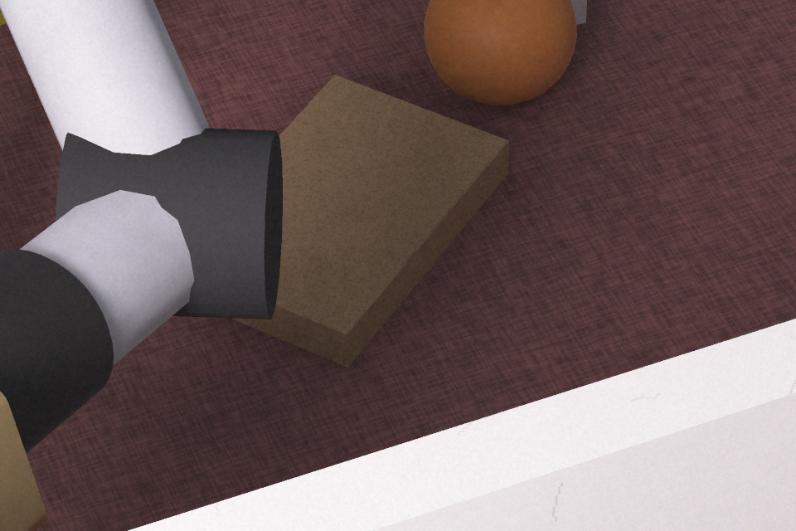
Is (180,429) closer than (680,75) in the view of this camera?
Yes

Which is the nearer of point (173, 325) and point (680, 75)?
point (173, 325)

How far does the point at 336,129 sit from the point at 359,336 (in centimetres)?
12.3

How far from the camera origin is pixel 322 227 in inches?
53.41

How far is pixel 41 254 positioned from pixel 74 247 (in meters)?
0.011

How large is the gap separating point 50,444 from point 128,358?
5.8 centimetres

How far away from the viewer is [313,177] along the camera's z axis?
1.380 metres

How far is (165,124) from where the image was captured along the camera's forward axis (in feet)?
3.391

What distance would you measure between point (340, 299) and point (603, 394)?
0.664m

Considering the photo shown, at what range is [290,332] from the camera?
133.0 cm

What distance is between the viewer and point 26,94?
1.456m

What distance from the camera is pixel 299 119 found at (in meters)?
1.408

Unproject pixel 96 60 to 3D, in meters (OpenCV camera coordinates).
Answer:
(-0.101, -0.069, 1.033)

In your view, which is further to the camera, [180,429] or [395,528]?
[180,429]

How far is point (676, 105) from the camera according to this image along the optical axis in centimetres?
144.4

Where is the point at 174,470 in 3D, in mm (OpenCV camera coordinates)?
(-93, 86, 1284)

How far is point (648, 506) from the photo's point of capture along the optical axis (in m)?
0.670

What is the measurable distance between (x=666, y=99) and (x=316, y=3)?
0.596 feet

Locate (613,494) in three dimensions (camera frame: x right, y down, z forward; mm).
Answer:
(46, 49, 662)

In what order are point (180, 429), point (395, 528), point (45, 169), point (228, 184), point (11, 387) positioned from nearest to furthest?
point (395, 528), point (11, 387), point (228, 184), point (180, 429), point (45, 169)

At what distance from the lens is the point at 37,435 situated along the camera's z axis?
96.6 cm

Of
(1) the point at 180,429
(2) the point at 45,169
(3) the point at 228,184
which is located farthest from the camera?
(2) the point at 45,169

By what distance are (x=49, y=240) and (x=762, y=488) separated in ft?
1.234
